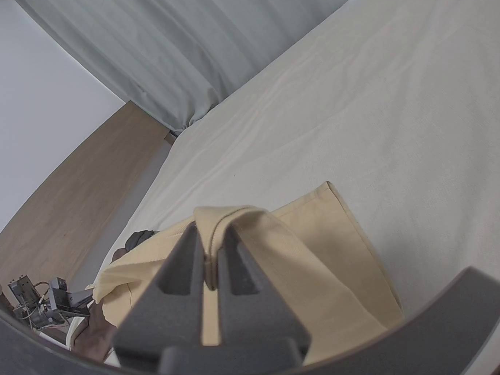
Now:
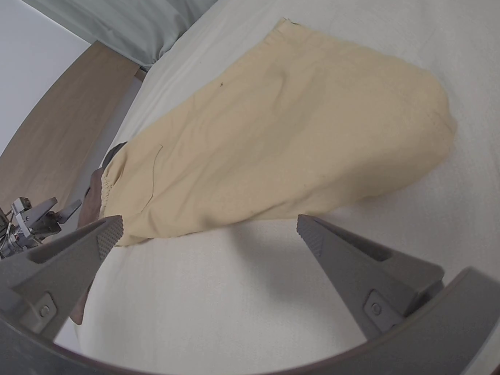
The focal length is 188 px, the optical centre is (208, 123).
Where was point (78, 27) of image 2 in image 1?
[114, 85]
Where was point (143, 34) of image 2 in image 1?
[176, 101]
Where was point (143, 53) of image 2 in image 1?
[174, 119]
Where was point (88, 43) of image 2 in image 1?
[122, 102]
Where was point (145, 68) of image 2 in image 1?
[175, 133]
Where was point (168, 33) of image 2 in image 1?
[200, 104]
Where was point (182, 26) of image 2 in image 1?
[215, 99]
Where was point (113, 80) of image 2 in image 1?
[142, 143]
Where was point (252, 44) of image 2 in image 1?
[290, 190]
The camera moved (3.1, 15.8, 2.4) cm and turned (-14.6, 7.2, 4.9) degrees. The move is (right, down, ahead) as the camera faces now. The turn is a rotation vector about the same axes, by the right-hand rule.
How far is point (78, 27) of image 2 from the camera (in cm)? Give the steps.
Match in image 1: (114, 85)
Lens distortion: too large to triangulate
Estimated depth ~ 108.6 cm
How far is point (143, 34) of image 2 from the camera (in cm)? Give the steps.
Match in image 1: (176, 101)
Lens distortion: too large to triangulate
Estimated depth ~ 117.2 cm
